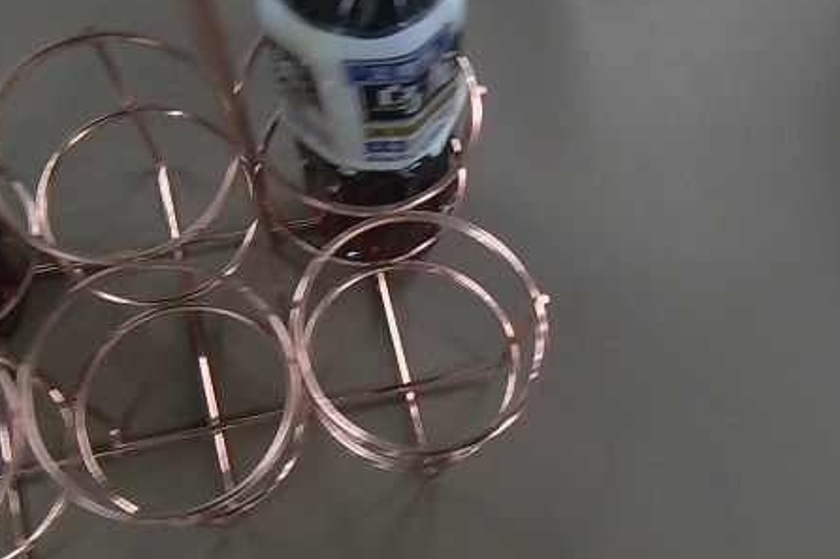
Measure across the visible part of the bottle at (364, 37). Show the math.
Physical span ~ 6.3 cm
Edges: (267, 39), (459, 36)
Span in pixels = sqrt((459 - 267)**2 + (39 - 36)**2) = 192 px
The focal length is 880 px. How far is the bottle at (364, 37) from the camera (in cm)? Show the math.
Depth = focal length * physical span / span in pixels = 880 * 6.3 / 192 = 28.9 cm
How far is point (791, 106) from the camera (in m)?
0.47
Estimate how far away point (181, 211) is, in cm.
41.5
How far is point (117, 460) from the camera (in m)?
0.38
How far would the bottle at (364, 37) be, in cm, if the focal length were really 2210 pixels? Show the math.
Depth = focal length * physical span / span in pixels = 2210 * 6.3 / 192 = 72.5 cm
